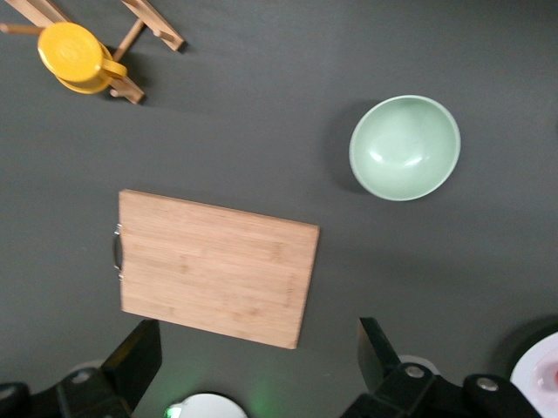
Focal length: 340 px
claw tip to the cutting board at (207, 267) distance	0.426 m
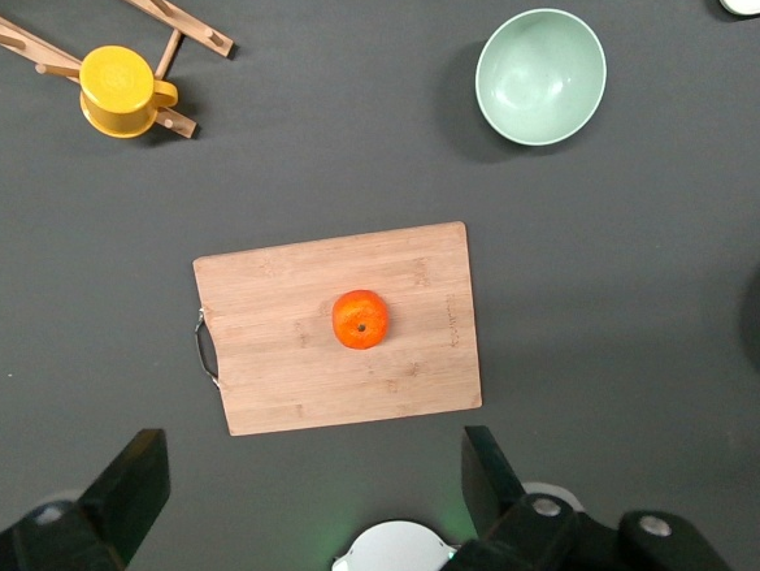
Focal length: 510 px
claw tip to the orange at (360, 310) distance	0.401 m
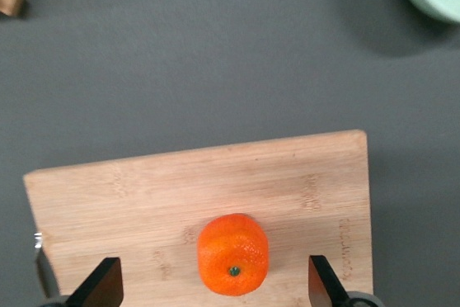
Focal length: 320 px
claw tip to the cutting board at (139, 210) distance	0.171 m
